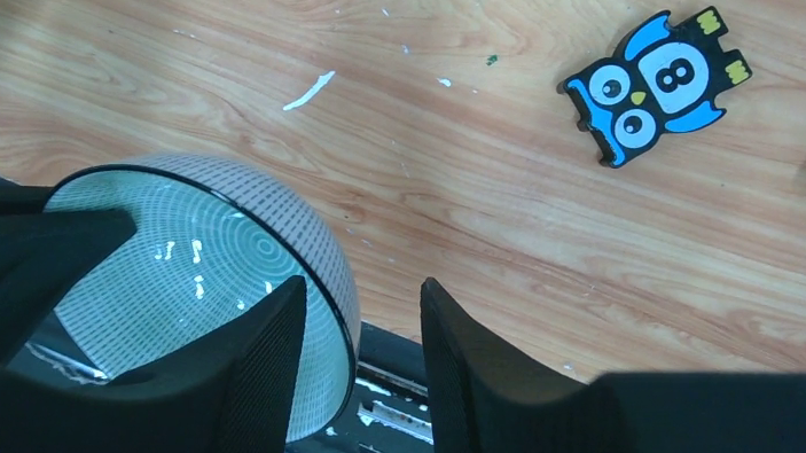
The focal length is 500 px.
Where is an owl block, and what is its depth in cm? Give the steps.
Location: (644, 92)
Opposite edges: (629, 34), (683, 132)
Size in the image = √((683 - 629)² + (132 - 34)²) = 112 px
True size ≈ 5.0 cm
Distance from the camera = focal length × true size / size in the image = 500 × 5.0 / 112 = 22.3 cm
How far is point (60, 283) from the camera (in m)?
0.160
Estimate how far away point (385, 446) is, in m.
0.290
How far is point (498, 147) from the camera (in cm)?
25.2
